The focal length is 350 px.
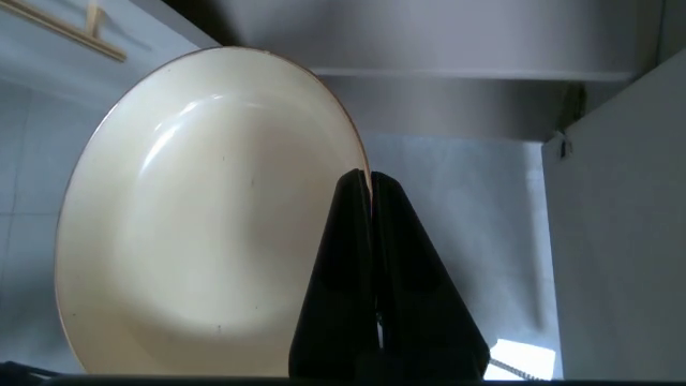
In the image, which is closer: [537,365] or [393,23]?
[393,23]

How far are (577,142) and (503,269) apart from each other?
0.344 metres

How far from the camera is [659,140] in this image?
28.7 cm

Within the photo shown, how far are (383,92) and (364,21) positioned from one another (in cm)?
26.7

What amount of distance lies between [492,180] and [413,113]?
0.234 m

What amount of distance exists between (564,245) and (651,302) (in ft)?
0.759

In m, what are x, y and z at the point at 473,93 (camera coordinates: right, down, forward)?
(0.225, -0.167, 0.606)

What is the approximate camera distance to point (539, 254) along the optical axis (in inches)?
27.61

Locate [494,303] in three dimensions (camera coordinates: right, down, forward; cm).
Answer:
(31.5, 23.3, 72.9)

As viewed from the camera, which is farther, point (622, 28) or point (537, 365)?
point (537, 365)

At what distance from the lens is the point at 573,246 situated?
48.9cm

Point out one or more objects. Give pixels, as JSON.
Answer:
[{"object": "plate", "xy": [204, 204]}]

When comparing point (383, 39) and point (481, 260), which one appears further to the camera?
point (481, 260)

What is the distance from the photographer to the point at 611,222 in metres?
0.374

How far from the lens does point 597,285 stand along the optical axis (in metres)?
0.414

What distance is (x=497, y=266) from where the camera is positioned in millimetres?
724

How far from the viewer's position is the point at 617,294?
1.190ft

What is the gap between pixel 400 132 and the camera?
64.7 cm
